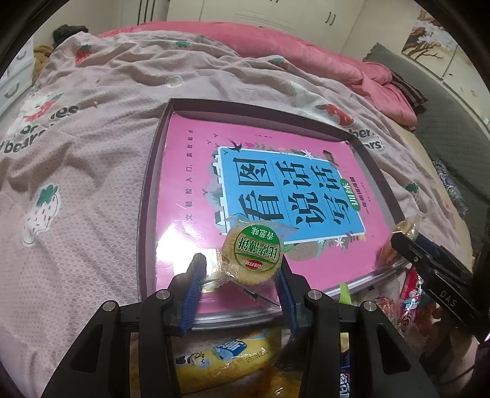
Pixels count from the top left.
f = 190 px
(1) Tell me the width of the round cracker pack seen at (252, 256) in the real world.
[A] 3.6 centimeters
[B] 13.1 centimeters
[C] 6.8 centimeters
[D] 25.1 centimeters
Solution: [A] 3.6 centimeters
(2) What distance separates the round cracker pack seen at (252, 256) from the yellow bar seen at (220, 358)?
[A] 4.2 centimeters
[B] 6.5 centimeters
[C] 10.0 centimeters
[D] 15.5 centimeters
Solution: [B] 6.5 centimeters
